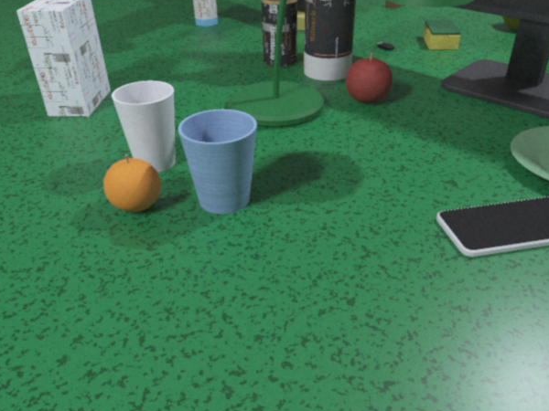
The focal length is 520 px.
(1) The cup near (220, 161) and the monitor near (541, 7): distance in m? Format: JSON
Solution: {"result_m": 0.598}
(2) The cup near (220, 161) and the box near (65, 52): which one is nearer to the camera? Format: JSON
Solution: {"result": "cup"}
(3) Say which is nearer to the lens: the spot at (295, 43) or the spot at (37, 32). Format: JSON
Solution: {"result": "spot at (37, 32)"}
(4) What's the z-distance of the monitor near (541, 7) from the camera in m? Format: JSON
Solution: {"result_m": 0.817}
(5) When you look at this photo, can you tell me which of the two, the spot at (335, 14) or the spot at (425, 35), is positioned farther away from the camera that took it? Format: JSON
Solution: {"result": "spot at (425, 35)"}
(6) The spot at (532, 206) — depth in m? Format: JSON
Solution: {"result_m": 0.596}
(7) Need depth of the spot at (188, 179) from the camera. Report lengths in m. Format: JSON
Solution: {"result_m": 0.677}
